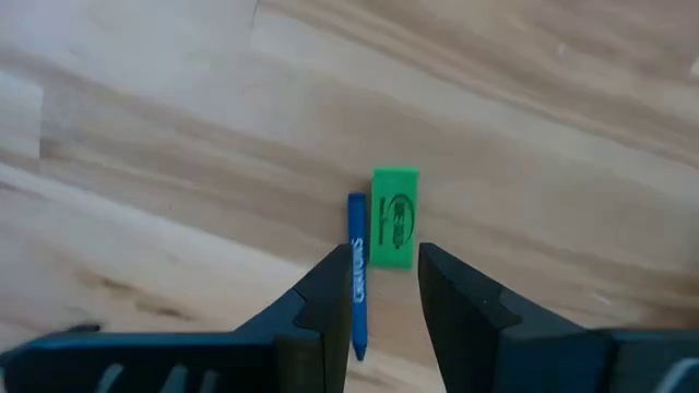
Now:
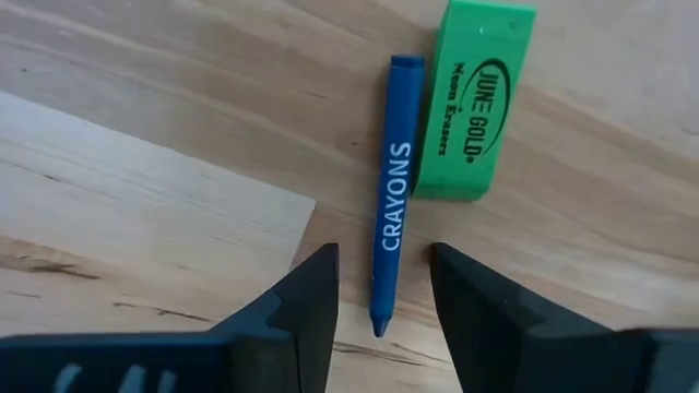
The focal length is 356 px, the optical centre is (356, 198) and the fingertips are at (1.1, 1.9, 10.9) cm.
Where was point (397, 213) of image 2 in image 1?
[360, 277]
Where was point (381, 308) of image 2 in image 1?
[359, 340]
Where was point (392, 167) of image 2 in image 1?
[354, 251]
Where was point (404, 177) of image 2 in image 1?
[361, 257]
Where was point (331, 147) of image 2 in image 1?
[320, 240]
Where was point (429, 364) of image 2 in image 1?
[399, 385]
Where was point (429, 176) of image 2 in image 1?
[375, 256]
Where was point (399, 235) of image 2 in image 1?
[363, 291]
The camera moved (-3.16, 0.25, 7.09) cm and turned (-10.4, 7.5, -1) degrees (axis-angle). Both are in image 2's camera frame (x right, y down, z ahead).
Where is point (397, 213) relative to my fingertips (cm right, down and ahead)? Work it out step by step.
Match in image 1: (360, 277)
Lens distortion: small
With the camera's turn undone = (360, 277) rotated by (10.4, -7.5, 1) degrees = (313, 211)
Shift in x = 313 - 397 = -84 px
Pixels from centre = 313 - 356 = -43 px
Depth = (focal length · move right - pixels from centre · move ahead) / shift = (356 · (-3.16) - (-43) · 7.09) / (-84) = (-1124.96 - (-304.87)) / (-84) = -820.09 / (-84) = 9.8 cm
Right of the camera = (x - centre x) · depth / focal length = (397 - 356) · 9.8 / 356 = 1.1 cm
Down from the camera = (y - centre y) · depth / focal length = (213 - 198) · 9.8 / 356 = 0.4 cm
Offset = (right, down, depth) - fingertips = (1.1, 0.4, 9.8) - (1.1, 1.9, 10.9) = (0.0, -1.5, -1.1) cm
Would the fingertips close on that exact spot? maybe
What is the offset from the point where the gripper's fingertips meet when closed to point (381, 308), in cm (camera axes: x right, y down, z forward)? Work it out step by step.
Match in image 1: (359, 340)
Lens distortion: small
With the camera's turn undone = (359, 340) rotated by (10.4, -7.5, 1) degrees = (311, 270)
Shift in x = 311 - 381 = -70 px
Pixels from centre = 311 - 356 = -45 px
Depth = (focal length · move right - pixels from centre · move ahead) / shift = (356 · (-3.16) - (-45) · 7.09) / (-70) = (-1124.96 - (-319.05)) / (-70) = -805.91 / (-70) = 11.5 cm
Right of the camera = (x - centre x) · depth / focal length = (381 - 356) · 11.5 / 356 = 0.8 cm
Down from the camera = (y - centre y) · depth / focal length = (308 - 198) · 11.5 / 356 = 3.6 cm
Offset = (right, down, depth) - fingertips = (0.8, 3.6, 11.5) - (1.1, 1.9, 10.9) = (-0.3, 1.7, 0.6) cm
Would the fingertips close on that exact spot? maybe
